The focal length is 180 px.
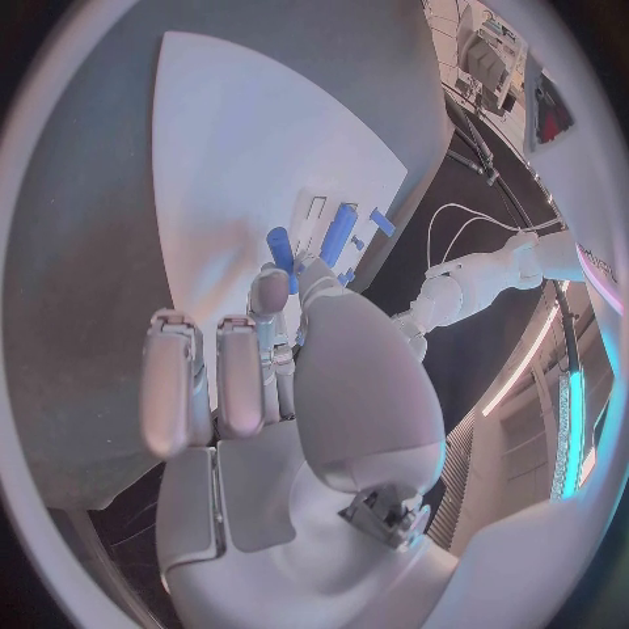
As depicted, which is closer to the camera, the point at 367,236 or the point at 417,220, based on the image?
the point at 367,236

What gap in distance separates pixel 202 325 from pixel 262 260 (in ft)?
0.249

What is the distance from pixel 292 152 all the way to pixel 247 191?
41 millimetres

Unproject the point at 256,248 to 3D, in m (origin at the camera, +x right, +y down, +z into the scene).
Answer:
(-0.044, -0.045, 0.143)

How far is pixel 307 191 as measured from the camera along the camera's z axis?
0.142m

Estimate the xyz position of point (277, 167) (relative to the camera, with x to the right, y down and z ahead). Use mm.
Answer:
(-22, -82, 106)

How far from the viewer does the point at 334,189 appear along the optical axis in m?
0.166

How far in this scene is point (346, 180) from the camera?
0.556ft

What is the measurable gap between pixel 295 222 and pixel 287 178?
0.129 feet

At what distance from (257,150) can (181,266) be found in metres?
0.077

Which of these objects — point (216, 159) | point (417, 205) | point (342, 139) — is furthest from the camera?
point (417, 205)

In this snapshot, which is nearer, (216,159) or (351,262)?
(216,159)

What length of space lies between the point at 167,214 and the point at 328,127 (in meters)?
0.125

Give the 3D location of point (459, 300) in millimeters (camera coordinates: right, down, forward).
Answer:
(325, -22, 296)

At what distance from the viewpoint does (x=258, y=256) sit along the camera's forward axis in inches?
5.94

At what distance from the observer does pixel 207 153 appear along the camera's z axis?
6.9cm

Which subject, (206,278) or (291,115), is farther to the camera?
(206,278)

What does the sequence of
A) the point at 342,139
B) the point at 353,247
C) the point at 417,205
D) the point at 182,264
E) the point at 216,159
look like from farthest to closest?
the point at 417,205 → the point at 353,247 → the point at 342,139 → the point at 182,264 → the point at 216,159

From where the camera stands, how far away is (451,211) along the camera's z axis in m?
0.510

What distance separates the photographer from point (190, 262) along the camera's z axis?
10.2 cm

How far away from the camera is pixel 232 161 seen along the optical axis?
82 millimetres

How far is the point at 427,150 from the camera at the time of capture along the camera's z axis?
0.930 feet

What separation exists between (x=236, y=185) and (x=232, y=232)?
0.029 metres
